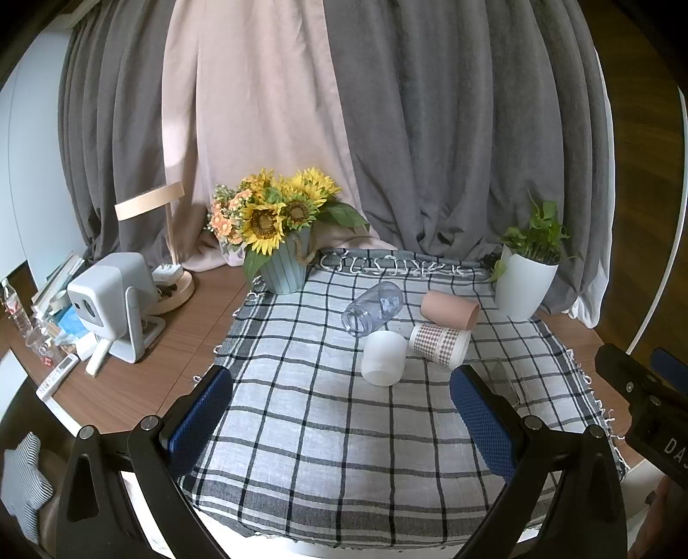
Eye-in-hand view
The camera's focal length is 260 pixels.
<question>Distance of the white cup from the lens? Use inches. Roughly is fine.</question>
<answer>14</answer>
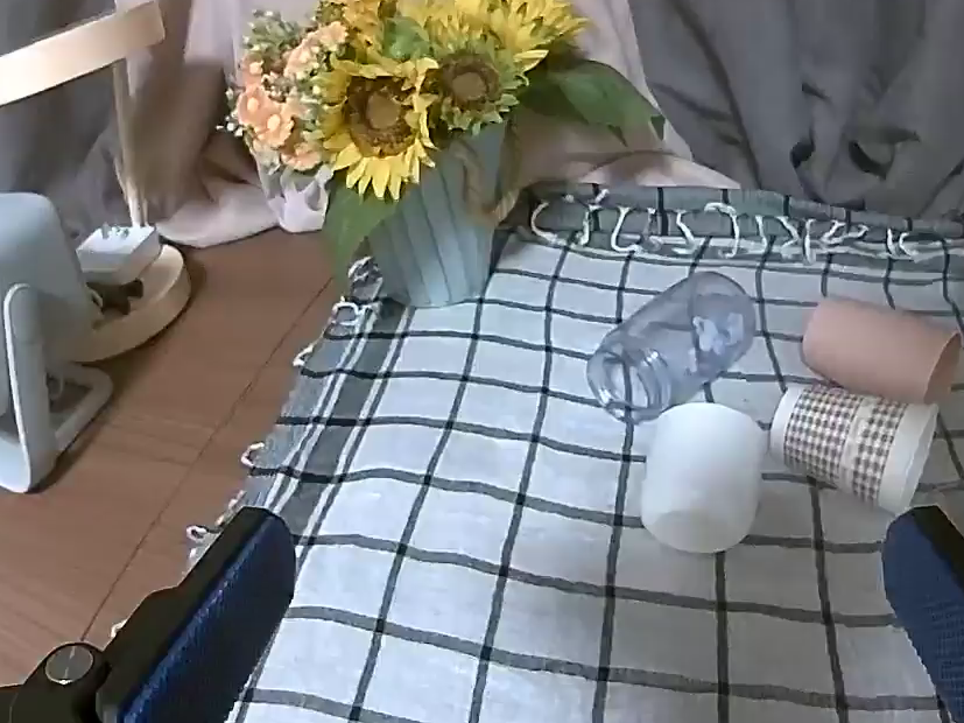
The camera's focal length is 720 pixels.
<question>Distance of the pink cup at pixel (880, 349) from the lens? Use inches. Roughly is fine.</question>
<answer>18</answer>
